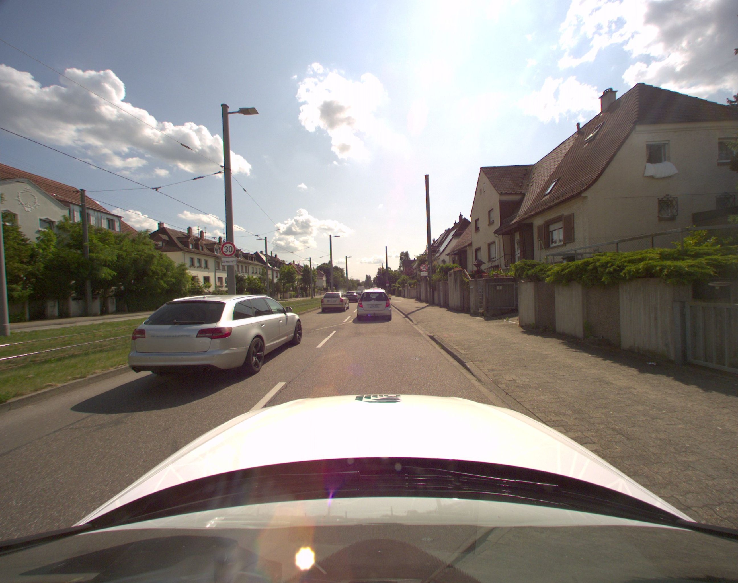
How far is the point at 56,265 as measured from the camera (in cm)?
2135

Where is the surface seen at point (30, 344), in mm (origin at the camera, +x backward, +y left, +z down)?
(-9075, 11282, 1756)

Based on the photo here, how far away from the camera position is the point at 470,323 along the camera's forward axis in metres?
10.7

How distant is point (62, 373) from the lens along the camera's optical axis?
189 inches

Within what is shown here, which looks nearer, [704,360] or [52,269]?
[704,360]

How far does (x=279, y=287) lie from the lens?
6791cm

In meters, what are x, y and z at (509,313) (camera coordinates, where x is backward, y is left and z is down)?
(-12.01, -5.90, 1.02)

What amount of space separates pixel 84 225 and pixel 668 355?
35.8 m

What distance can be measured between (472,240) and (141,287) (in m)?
33.7

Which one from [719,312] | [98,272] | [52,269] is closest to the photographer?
[719,312]

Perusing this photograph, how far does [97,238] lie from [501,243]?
3610 centimetres

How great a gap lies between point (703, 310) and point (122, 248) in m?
37.0

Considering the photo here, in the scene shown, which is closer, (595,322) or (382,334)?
(595,322)

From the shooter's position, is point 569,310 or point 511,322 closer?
point 569,310

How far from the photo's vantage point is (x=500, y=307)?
12.4 metres

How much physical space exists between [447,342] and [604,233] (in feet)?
33.0

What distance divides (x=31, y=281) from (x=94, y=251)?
4604mm

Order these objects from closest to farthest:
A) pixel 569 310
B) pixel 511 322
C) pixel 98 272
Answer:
1. pixel 569 310
2. pixel 511 322
3. pixel 98 272

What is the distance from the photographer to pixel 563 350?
5.73 metres

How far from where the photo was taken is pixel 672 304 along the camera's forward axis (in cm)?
456

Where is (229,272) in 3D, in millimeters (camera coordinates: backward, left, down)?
(-55944, 29238, -3447)

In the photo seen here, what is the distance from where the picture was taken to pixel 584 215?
1222cm

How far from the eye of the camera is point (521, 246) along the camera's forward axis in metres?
17.6
